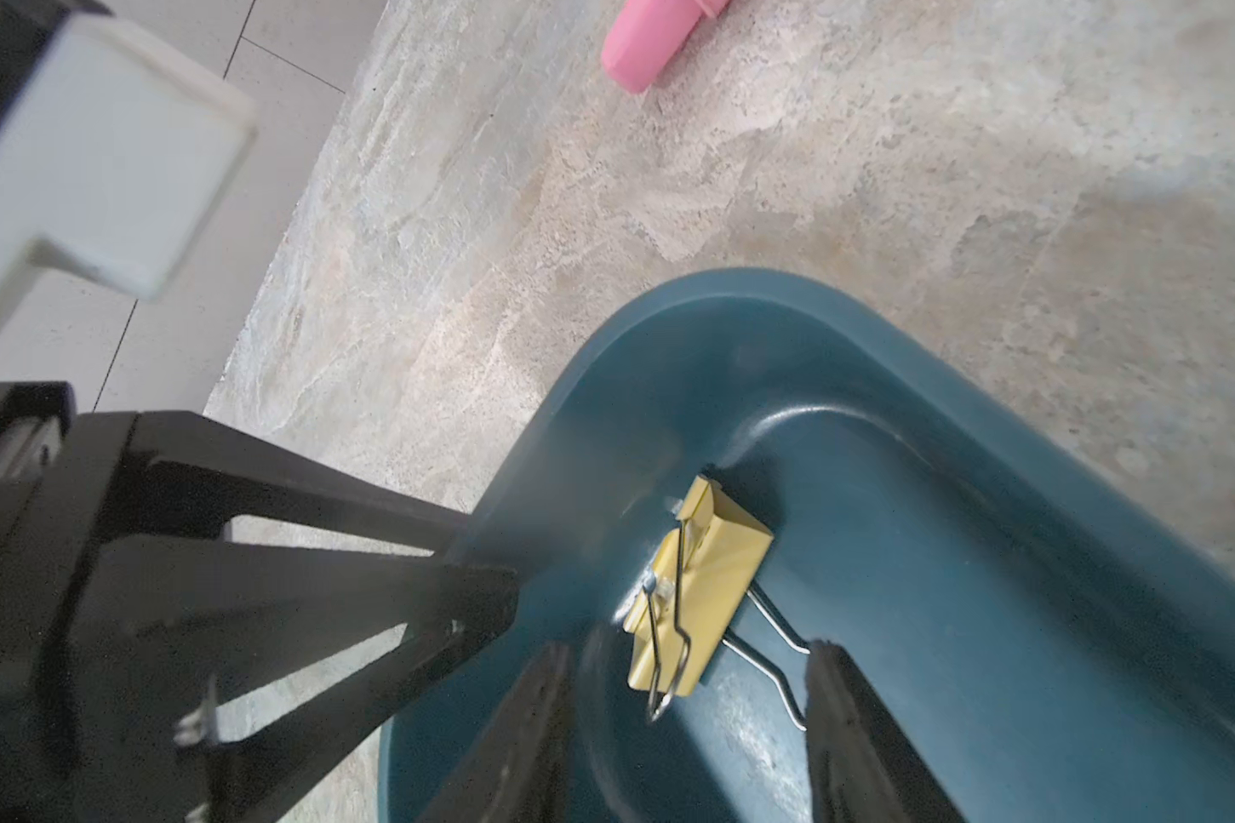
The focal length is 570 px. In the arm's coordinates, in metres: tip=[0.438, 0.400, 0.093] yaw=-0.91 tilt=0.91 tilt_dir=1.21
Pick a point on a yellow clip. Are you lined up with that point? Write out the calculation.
Yellow clip: pixel (726, 537)
Spot straight below the gripper: (831, 617)
Gap right in the image ≈ -0.020 m
Gap up in the image ≈ 0.018 m
Image right, in the arm's axes = (cos(yaw), sin(yaw)) = (cos(-0.91), sin(-0.91)) = (0.614, -0.790)
Image up, in the arm's axes = (-sin(yaw), cos(yaw)) = (0.790, 0.614)
Move = gap right · image right + gap up · image up = -0.020 · (0.614, -0.790) + 0.018 · (0.790, 0.614) = (0.002, 0.027) m
Target = tip + move = (0.438, 0.400) + (0.002, 0.027) = (0.440, 0.427) m
Distance to move = √(0.002² + 0.027²) = 0.027 m
Lined up (within 0.02 m)? 0.027 ≥ 0.02, so no
